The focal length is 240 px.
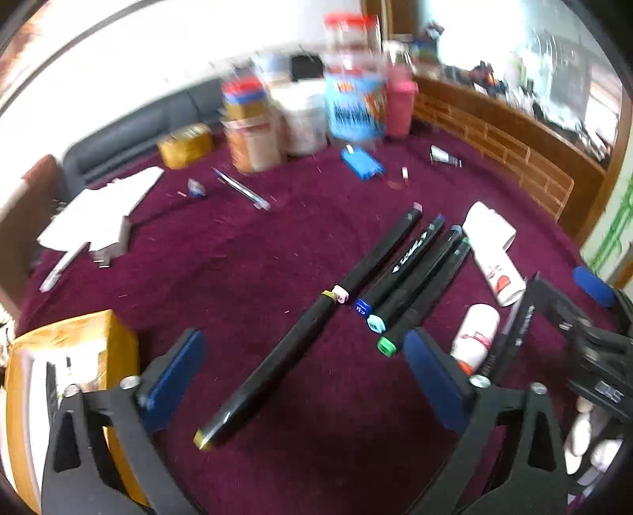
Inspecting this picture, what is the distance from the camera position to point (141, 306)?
0.20 m

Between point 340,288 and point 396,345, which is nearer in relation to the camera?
point 396,345

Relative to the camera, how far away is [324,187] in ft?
0.97

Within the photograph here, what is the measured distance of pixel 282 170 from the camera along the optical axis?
331mm

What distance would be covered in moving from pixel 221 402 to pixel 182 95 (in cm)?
142.1

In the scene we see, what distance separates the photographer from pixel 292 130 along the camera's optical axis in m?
0.33

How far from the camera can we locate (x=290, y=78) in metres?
0.37

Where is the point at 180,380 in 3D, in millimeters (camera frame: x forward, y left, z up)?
(81, 50, -49)

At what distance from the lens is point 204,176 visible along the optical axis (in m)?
0.35

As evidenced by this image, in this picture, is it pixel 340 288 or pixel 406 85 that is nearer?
pixel 340 288

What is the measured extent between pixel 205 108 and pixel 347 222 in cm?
122.3

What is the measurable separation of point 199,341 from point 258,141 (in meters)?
0.28

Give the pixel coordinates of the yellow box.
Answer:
[79, 337]

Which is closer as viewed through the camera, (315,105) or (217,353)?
(217,353)

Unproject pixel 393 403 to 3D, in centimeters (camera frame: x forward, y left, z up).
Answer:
(13.3, -5.9, -9.4)

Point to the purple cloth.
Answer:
[245,258]

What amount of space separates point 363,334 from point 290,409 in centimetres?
7.5

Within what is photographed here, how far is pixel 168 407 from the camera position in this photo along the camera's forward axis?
67 mm

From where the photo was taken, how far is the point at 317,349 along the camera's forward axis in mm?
164

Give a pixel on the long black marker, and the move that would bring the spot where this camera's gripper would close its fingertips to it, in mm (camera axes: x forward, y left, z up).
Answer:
(273, 365), offset (17, 20, -33)
